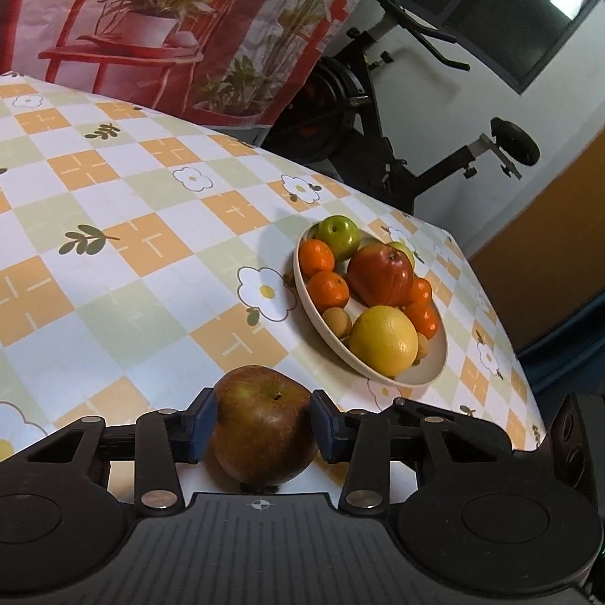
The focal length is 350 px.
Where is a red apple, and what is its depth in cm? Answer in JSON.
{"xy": [380, 275], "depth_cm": 30.4}
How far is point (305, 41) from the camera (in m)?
0.897
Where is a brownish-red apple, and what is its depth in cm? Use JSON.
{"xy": [264, 428], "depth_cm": 14.6}
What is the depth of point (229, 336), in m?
0.250
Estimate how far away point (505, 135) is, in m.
0.784
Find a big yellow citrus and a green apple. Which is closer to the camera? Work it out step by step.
Big yellow citrus: pixel (384, 340), depth ≈ 25.6 cm
Green apple: pixel (339, 235), depth ≈ 32.0 cm
Comparison: 25.6 < 32.0
Closer to the camera: big yellow citrus
